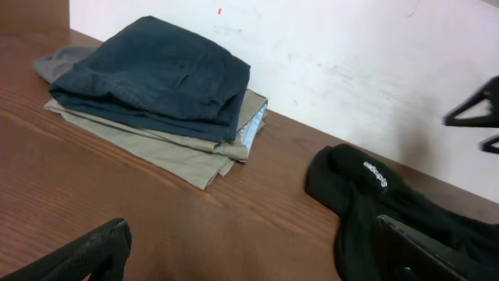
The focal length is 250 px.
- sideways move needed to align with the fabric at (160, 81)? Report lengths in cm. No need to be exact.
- 15 cm left
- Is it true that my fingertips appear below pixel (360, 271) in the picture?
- no
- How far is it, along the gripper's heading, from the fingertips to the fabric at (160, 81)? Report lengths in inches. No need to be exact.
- 14 in
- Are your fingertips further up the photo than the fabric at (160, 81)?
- no
